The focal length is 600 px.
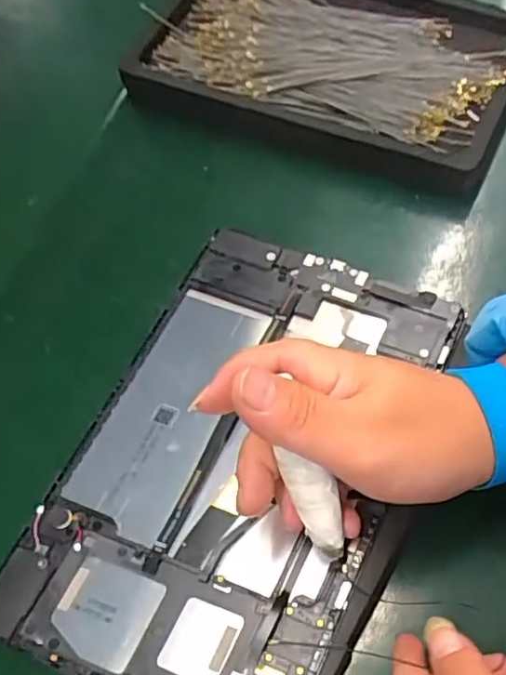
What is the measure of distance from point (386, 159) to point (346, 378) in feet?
0.77

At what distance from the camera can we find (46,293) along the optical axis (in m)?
0.40

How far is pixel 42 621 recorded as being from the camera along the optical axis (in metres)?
0.26

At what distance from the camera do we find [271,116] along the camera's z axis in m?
0.44

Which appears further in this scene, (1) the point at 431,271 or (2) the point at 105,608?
(1) the point at 431,271

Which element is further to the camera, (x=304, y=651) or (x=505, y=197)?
(x=505, y=197)

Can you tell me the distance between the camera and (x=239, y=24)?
495 mm

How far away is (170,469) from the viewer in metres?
0.29

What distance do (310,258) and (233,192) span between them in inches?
4.21

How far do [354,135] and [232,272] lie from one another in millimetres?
139

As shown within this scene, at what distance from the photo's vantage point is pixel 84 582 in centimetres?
26.7

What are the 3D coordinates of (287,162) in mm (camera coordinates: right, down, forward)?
(29, -104, 434)

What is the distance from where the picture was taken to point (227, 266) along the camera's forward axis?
0.36 meters

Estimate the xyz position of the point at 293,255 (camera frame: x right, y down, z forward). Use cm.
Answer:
(2.6, -3.9, 35.4)

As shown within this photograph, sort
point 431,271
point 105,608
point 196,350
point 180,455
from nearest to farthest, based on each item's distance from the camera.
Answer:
1. point 105,608
2. point 180,455
3. point 196,350
4. point 431,271

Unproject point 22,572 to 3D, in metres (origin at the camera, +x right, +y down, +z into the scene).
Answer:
(-0.101, 0.107, 0.273)

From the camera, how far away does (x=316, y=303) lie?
1.104 feet

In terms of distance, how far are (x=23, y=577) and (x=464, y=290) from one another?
28.1 cm

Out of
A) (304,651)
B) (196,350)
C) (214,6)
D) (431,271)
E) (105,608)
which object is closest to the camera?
(304,651)

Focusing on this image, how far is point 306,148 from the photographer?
0.43 metres

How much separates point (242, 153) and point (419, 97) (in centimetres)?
12.0

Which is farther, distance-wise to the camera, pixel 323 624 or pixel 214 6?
pixel 214 6

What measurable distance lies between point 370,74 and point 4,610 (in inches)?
15.18
